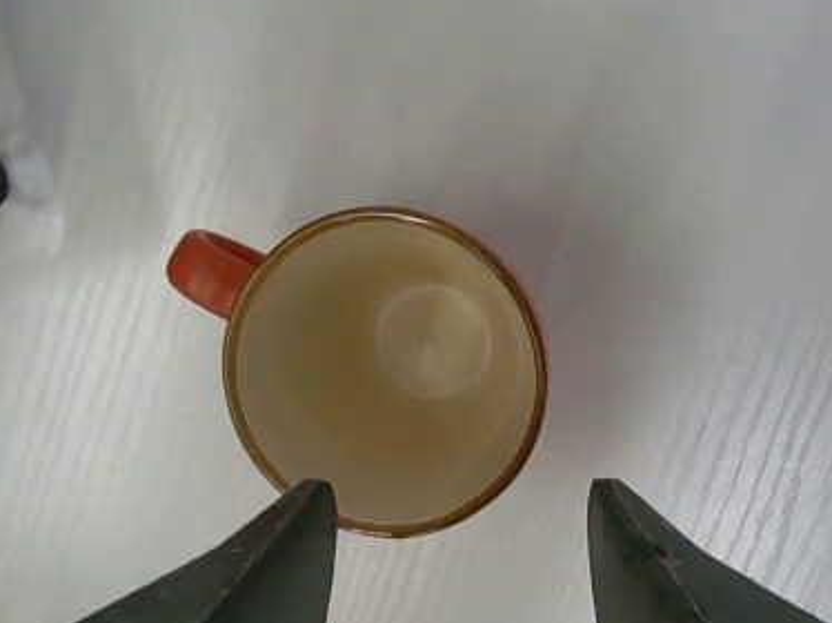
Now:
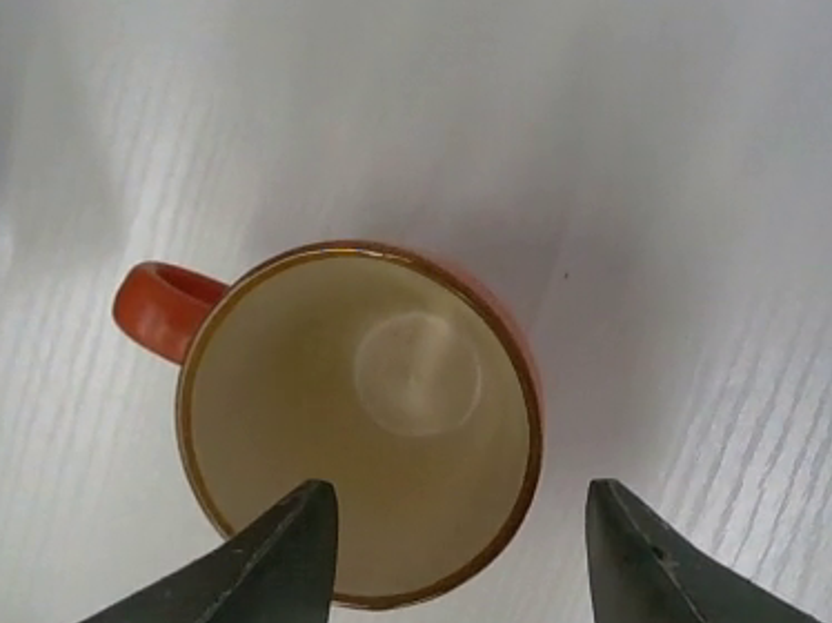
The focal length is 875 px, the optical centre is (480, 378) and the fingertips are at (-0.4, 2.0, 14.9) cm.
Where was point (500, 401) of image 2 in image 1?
[507, 367]
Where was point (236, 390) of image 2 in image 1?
[276, 346]
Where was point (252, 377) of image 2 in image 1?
[289, 333]
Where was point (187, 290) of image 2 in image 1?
[234, 253]
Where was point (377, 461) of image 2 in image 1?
[391, 421]
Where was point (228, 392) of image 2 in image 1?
[268, 347]
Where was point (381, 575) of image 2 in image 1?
[391, 512]
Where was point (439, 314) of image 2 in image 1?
[456, 287]
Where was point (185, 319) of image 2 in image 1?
[232, 277]
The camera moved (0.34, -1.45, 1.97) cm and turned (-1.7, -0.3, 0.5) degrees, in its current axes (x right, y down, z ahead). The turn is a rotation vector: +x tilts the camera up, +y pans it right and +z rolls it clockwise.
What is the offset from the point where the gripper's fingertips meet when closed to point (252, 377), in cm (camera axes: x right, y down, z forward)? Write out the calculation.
Match in image 1: (289, 333)
Lens distortion: small
Without the rotation = (289, 333) rotated by (1.7, 0.3, -0.5) degrees = (293, 309)
Shift in y = 309 − 377 = -68 px
Pixels from centre = 309 − 378 = -69 px
Depth = (focal length × move down − pixels from centre × move ahead) ÷ shift = (875 × (-1.45) − (-69) × 1.97) ÷ (-68) = (-1268.75 − (-135.93)) ÷ (-68) = -1132.82 ÷ (-68) = 16.7 cm
Right of the camera = (x − centre x) × depth ÷ focal length = (252 − 480) × 16.7 ÷ 875 = -4.4 cm
Down from the camera = (y − centre y) × depth ÷ focal length = (377 − 378) × 16.7 ÷ 875 = 0.0 cm
From the fingertips = (right, down, depth) − fingertips = (-4.4, 0.0, 16.7) − (-0.4, 2.0, 14.9) = (-4.0, -2.0, 1.8) cm
Between the fingers? no
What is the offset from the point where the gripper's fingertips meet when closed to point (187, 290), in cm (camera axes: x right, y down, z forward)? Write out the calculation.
Match in image 1: (234, 253)
Lens distortion: small
Without the rotation = (234, 253) rotated by (1.7, 0.3, -0.5) degrees = (237, 229)
Shift in y = 229 − 290 = -61 px
Pixels from centre = 229 − 378 = -149 px
Depth = (focal length × move down − pixels from centre × move ahead) ÷ shift = (875 × (-1.45) − (-149) × 1.97) ÷ (-61) = (-1268.75 − (-293.53)) ÷ (-61) = -975.22 ÷ (-61) = 16.0 cm
Right of the camera = (x − centre x) × depth ÷ focal length = (187 − 480) × 16.0 ÷ 875 = -5.4 cm
Down from the camera = (y − centre y) × depth ÷ focal length = (290 − 378) × 16.0 ÷ 875 = -1.6 cm
From the fingertips = (right, down, depth) − fingertips = (-5.4, -1.6, 16.0) − (-0.4, 2.0, 14.9) = (-5.0, -3.6, 1.1) cm
Between the fingers? no
